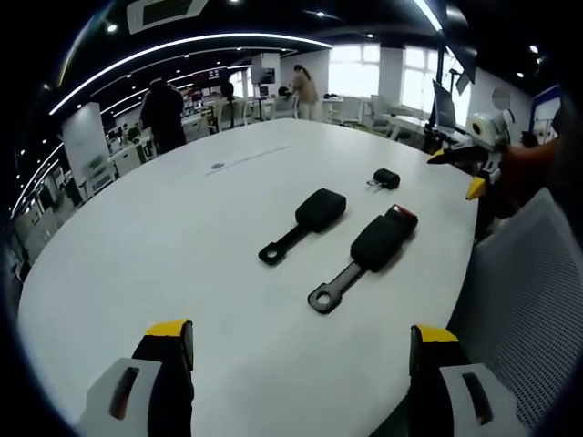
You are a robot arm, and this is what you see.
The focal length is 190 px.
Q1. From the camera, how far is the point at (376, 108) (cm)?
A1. 219.5

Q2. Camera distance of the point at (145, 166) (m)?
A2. 0.601

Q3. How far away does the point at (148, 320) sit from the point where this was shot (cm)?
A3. 16.6

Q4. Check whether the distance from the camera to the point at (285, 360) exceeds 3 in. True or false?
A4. True

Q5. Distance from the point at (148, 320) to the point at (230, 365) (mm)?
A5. 126

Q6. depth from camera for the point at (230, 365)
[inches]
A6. 5.7

